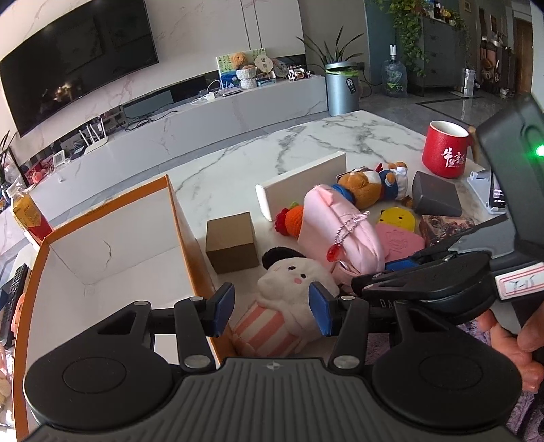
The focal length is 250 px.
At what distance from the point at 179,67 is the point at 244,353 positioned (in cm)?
197.8

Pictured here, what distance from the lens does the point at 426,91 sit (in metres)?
2.350

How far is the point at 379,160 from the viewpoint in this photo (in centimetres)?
48.3

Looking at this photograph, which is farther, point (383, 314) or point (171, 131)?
point (171, 131)

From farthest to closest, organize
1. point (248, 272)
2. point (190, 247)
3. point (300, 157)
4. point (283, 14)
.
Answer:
point (283, 14)
point (300, 157)
point (248, 272)
point (190, 247)

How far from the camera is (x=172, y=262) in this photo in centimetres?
34.4

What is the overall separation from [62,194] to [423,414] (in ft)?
6.917

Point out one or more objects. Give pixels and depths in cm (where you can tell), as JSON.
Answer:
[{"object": "orange box", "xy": [185, 238]}, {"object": "white box", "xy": [303, 184], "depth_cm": 38.0}, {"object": "brown carton", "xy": [231, 243], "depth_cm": 30.1}, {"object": "white plush doll", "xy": [289, 299], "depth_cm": 21.0}]

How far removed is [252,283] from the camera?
31.1 centimetres

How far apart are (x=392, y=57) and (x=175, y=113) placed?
2.260 metres

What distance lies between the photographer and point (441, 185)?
334 millimetres

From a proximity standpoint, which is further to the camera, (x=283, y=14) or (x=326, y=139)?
(x=283, y=14)

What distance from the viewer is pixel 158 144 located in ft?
5.213

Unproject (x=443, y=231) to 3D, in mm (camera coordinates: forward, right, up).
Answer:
(287, 231, -6)

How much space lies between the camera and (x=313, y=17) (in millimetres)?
1644

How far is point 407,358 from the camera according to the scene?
55 millimetres

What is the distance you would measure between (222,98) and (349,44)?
1.354 metres

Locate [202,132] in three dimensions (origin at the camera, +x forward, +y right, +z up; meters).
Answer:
(1.686, -0.503, 0.678)
